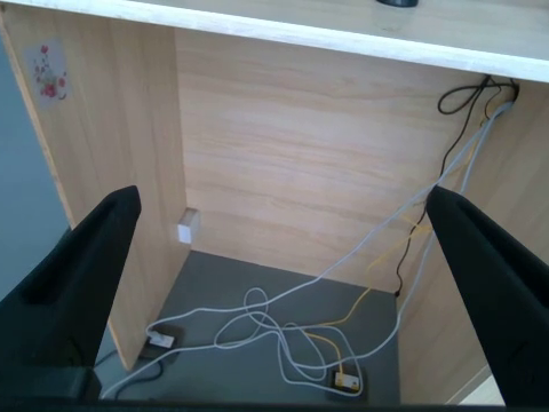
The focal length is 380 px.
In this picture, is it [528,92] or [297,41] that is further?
[528,92]

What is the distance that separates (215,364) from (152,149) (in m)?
0.65

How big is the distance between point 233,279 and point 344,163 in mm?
554

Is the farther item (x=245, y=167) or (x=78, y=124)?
(x=245, y=167)

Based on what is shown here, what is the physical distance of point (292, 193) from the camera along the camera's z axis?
1.13m

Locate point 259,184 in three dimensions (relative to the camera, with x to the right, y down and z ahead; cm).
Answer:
(-4.6, -6.1, 112.6)

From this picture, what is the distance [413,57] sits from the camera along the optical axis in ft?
1.10

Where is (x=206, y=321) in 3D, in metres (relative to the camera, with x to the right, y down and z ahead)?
(-0.215, 0.362, 1.198)

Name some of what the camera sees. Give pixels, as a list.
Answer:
- loose cables [283, 332]

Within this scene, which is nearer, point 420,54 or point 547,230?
point 420,54

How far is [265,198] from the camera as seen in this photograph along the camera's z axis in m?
1.16

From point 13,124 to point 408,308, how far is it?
1787 mm

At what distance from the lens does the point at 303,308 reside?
124.7cm

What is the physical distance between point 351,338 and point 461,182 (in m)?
0.56

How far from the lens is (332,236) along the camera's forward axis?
121.9 cm

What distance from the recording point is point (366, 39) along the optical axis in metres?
0.33

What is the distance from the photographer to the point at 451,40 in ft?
1.11

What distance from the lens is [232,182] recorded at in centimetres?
113.8
